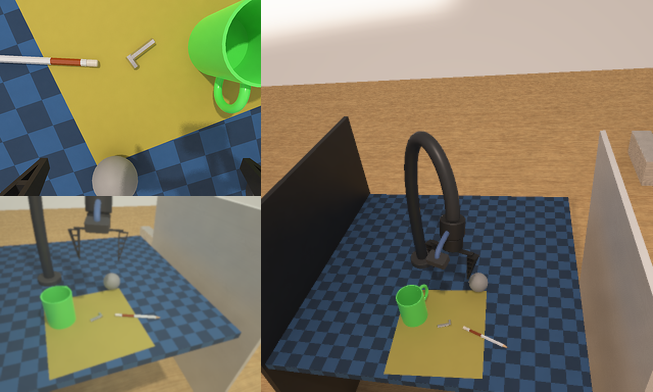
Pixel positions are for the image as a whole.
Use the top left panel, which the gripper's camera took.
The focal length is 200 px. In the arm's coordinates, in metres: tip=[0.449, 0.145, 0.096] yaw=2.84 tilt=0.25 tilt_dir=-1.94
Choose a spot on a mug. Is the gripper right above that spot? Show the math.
Mug: pixel (237, 50)
Where the gripper would land: (133, 97)
Gap right in the picture: about 0.140 m
Gap up in the picture: about 0.066 m
Picture right, in the arm's axes = (cos(yaw), sin(yaw)) = (cos(2.84), sin(2.84)) = (-0.955, 0.297)
Picture up, in the arm's axes = (-sin(yaw), cos(yaw)) = (-0.297, -0.955)
Move = gap right * picture right + gap up * picture up = 0.140 * (-0.955, 0.297) + 0.066 * (-0.297, -0.955) = (-0.153, -0.021) m
New position = tip + move = (0.449, 0.145) + (-0.153, -0.021) = (0.296, 0.124) m
Distance to move = sqrt((-0.153)^2 + (-0.021)^2) = 0.154 m
Lined up (within 0.02 m)? 0.154 >= 0.02, so no
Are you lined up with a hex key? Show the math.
Hex key: pixel (139, 52)
Where the gripper would land: (133, 97)
Gap right in the picture: about 0.007 m
Gap up in the picture: about 0.062 m
Picture right, in the arm's axes = (cos(yaw), sin(yaw)) = (cos(2.84), sin(2.84)) = (-0.955, 0.297)
Picture up, in the arm's axes = (-sin(yaw), cos(yaw)) = (-0.297, -0.955)
Move = gap right * picture right + gap up * picture up = 0.007 * (-0.955, 0.297) + 0.062 * (-0.297, -0.955) = (-0.025, -0.057) m
New position = tip + move = (0.449, 0.145) + (-0.025, -0.057) = (0.424, 0.088) m
Distance to move = sqrt((-0.025)^2 + (-0.057)^2) = 0.062 m
Lined up (within 0.02 m)? 0.062 >= 0.02, so no
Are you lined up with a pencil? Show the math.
Pencil: pixel (48, 61)
Where the gripper would land: (133, 97)
Gap right in the picture: about -0.112 m
Gap up in the picture: about 0.050 m
Picture right, in the arm's axes = (cos(yaw), sin(yaw)) = (cos(2.84), sin(2.84)) = (-0.955, 0.297)
Picture up, in the arm's axes = (-sin(yaw), cos(yaw)) = (-0.297, -0.955)
Move = gap right * picture right + gap up * picture up = -0.112 * (-0.955, 0.297) + 0.050 * (-0.297, -0.955) = (0.092, -0.081) m
New position = tip + move = (0.449, 0.145) + (0.092, -0.081) = (0.541, 0.064) m
Distance to move = sqrt(0.092^2 + (-0.081)^2) = 0.123 m
Lined up (within 0.02 m)? 0.123 >= 0.02, so no
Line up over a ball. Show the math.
Ball: pixel (115, 177)
Where the gripper would land: (133, 97)
Gap right in the picture: about -0.024 m
Gap up in the picture: about -0.089 m
Picture right, in the arm's axes = (cos(yaw), sin(yaw)) = (cos(2.84), sin(2.84)) = (-0.955, 0.297)
Picture up, in the arm's axes = (-sin(yaw), cos(yaw)) = (-0.297, -0.955)
Move = gap right * picture right + gap up * picture up = -0.024 * (-0.955, 0.297) + (-0.089) * (-0.297, -0.955) = (0.049, 0.078) m
New position = tip + move = (0.449, 0.145) + (0.049, 0.078) = (0.498, 0.223) m
Distance to move = sqrt(0.049^2 + 0.078^2) = 0.092 m
Lined up before moving (within 0.02 m)? 0.092 >= 0.02, so no
